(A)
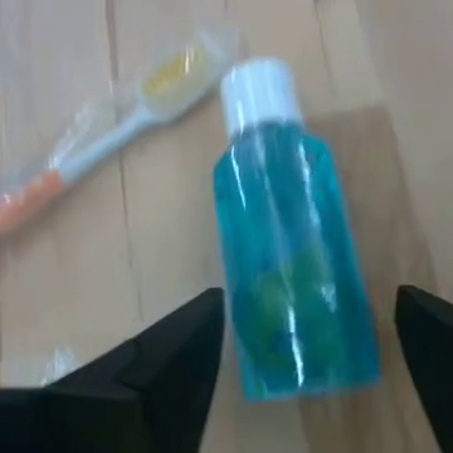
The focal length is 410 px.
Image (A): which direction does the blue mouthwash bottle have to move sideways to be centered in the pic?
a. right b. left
b

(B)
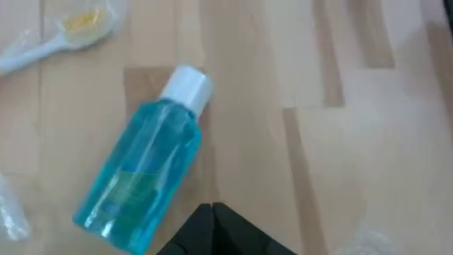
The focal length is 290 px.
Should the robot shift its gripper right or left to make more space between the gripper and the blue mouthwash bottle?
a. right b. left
a

